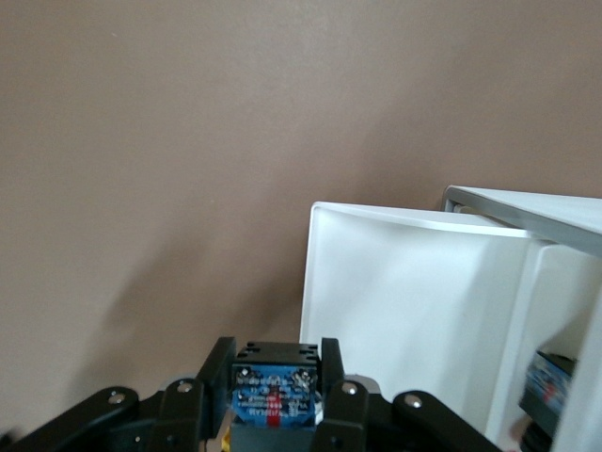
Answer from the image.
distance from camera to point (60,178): 35.0 centimeters
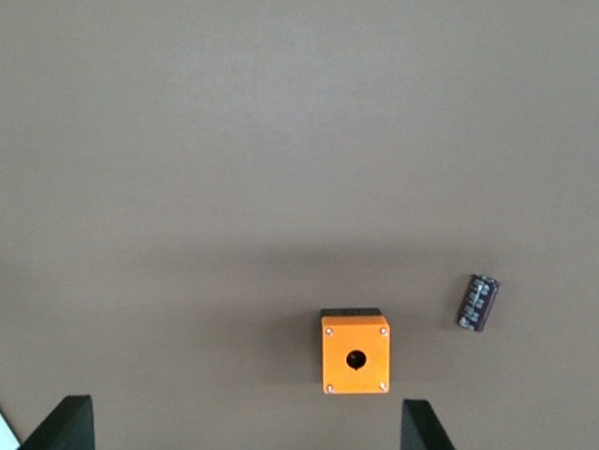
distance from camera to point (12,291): 62.3 centimeters
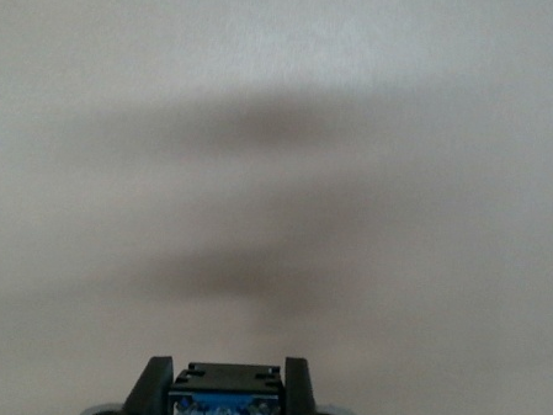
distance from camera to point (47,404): 30.1 centimeters
